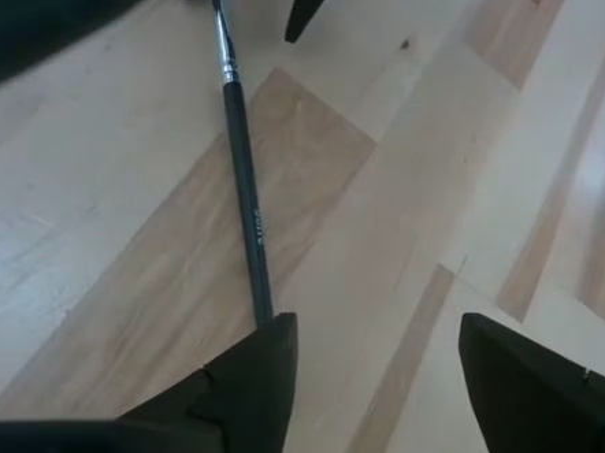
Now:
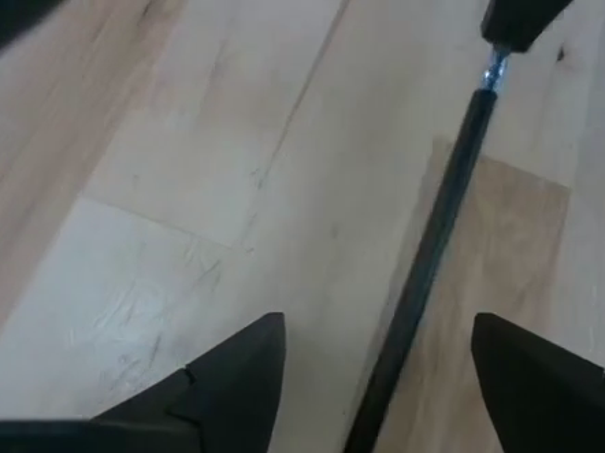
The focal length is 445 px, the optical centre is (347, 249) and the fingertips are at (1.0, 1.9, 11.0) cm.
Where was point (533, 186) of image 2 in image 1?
[346, 131]
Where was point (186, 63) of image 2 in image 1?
out of view
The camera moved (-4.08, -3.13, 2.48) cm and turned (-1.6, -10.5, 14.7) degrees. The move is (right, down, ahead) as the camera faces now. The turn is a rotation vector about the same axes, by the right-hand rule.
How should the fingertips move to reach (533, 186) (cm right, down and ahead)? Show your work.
Same point in image 1: (346, 131)
Lens distortion: small
With the camera's turn undone = (346, 131) rotated by (1.6, 10.5, -14.7) degrees = (395, 110)
Disparity in x = 395 − 533 = -138 px
Pixels from centre = 395 − 347 = 48 px
Depth = (focal length × move right − pixels from centre × move ahead) / disparity = (445 × (-4.08) − 48 × 2.48) / (-138) = (-1815.6 − 119.04) / (-138) = -1934.64 / (-138) = 14.0 cm
Right of the camera = (x − centre x) × depth / focal length = (533 − 347) × 14.0 / 445 = 5.9 cm
Down from the camera = (y − centre y) × depth / focal length = (186 − 249) × 14.0 / 445 = -2.0 cm
Offset = (right, down, depth) − fingertips = (5.9, -2.0, 14.0) − (1.0, 1.9, 11.0) = (4.9, -3.9, 3.0) cm
Would closing now pinch that exact spot? no
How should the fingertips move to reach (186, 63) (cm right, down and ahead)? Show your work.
Same point in image 1: out of view, so can't triangulate
Estimated depth ≈ 13.5 cm
Right of the camera = (x − centre x) × depth / focal length = (186 − 347) × 13.5 / 445 = -4.9 cm
Down from the camera = (y − centre y) × depth / focal length = (63 − 249) × 13.5 / 445 = -5.6 cm
Offset = (right, down, depth) − fingertips = (-4.9, -5.6, 13.5) − (1.0, 1.9, 11.0) = (-5.9, -7.5, 2.5) cm
Would closing now pinch that exact spot? no
